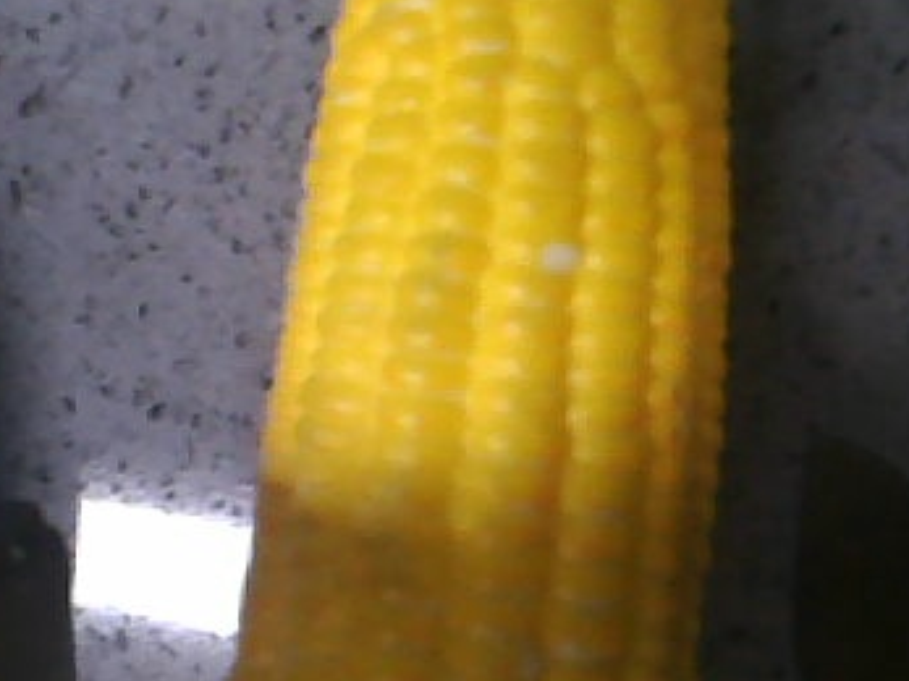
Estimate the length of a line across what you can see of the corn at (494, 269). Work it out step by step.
Actual size ≈ 4.3 cm
Edges: (300, 252), (725, 291)
Size in the image = √((725 − 300)² + (291 − 252)²) = 427 px
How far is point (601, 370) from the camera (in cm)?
12.0
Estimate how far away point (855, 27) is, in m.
0.160
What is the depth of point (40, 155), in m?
0.185
